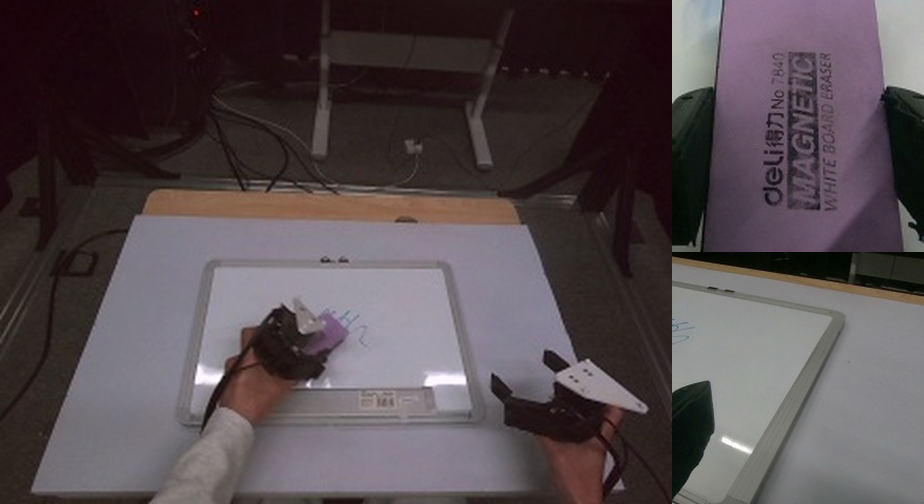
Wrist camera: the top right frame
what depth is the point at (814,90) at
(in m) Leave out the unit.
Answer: 0.091
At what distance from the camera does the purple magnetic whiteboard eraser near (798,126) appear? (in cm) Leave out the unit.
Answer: 8.7
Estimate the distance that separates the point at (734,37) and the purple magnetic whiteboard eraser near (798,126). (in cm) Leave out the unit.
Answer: 3.2
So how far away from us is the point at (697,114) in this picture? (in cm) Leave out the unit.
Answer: 7.9
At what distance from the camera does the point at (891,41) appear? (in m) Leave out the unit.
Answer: 0.143
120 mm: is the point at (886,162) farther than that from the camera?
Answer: No
